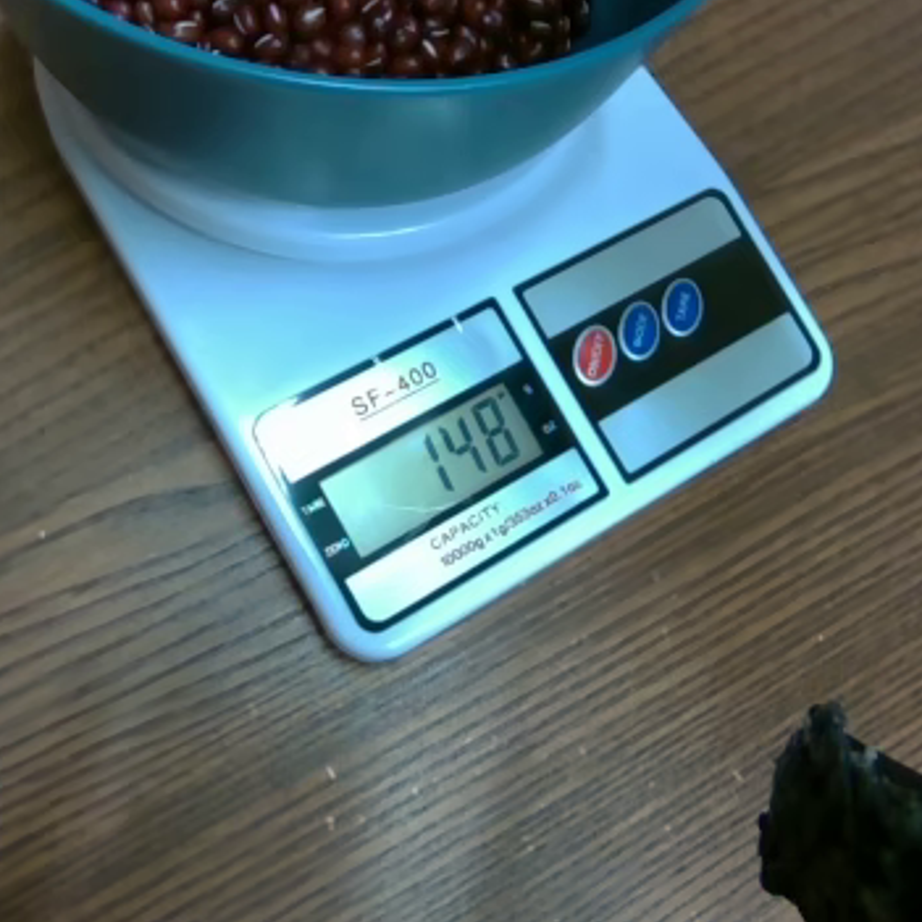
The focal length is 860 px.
lateral/vertical alignment correction for the white scale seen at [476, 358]
Use centimetres. right 2.3, up 0.4
Would a 20 centimetres advance of the TCP along its approach vector fall short of the white scale? Reply YES or NO. NO.
Horizontal and vertical move so the jaws point at the blue bowl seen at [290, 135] in centimetres? left 1.5, up 5.9
With 4 centimetres more along my pointing direction, would I still be short of the blue bowl? Reply YES or NO. YES.
